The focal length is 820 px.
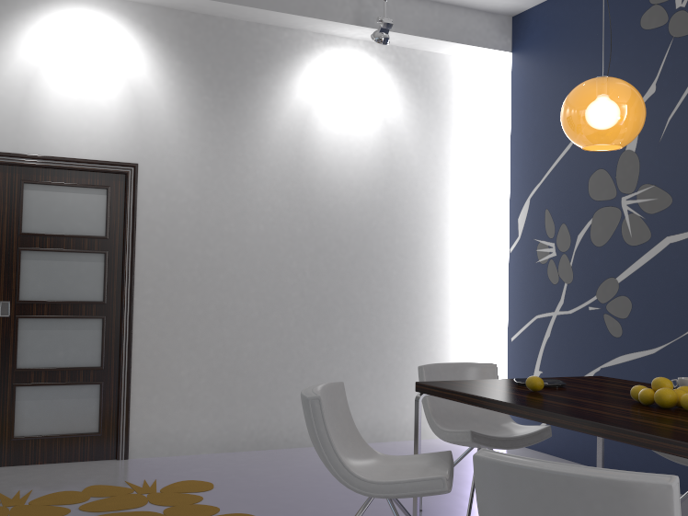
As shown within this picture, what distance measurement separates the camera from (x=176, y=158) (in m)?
5.86

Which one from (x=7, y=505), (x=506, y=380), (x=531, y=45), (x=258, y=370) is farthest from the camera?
(x=531, y=45)

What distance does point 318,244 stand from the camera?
6305 millimetres

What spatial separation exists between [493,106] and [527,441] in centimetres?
363

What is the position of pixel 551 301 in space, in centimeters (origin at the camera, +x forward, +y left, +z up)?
(618, -157, -33)

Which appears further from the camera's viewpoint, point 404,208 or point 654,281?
point 404,208

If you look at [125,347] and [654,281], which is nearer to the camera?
[654,281]

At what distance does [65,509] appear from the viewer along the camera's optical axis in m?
4.37

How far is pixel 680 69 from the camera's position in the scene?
5130 mm

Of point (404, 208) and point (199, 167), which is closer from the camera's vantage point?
point (199, 167)

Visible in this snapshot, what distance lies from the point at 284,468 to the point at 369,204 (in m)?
2.19

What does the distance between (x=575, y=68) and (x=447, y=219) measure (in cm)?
158

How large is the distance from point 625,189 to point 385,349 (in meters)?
2.22

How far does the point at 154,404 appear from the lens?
574 cm

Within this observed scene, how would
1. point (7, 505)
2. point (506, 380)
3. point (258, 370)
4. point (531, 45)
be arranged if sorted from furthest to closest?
point (531, 45)
point (258, 370)
point (7, 505)
point (506, 380)

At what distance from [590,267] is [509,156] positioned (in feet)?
5.32

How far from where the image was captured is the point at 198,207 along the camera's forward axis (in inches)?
233

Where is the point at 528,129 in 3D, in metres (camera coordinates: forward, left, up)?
(6.51, -1.47, 1.03)

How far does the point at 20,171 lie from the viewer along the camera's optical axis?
5433 millimetres

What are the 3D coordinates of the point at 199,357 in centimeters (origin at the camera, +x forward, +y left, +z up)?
(589, 104, -72)

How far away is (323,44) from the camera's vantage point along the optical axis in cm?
636

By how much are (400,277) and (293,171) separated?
4.03 feet

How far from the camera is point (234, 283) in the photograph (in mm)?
6009
